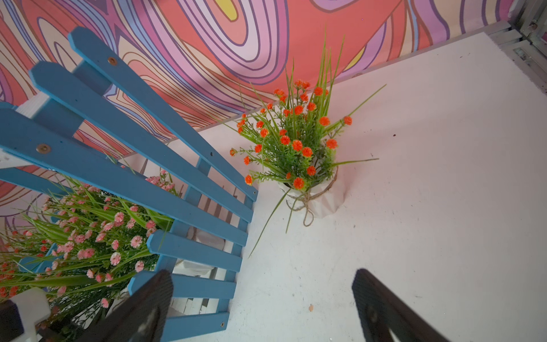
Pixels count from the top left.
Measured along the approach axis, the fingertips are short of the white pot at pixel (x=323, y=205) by 6.1 inches.
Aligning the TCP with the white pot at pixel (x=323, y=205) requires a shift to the right.
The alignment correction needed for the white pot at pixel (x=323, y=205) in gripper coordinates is 3.1 inches to the right and 2.8 inches down.
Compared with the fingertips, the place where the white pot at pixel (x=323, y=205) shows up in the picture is higher.
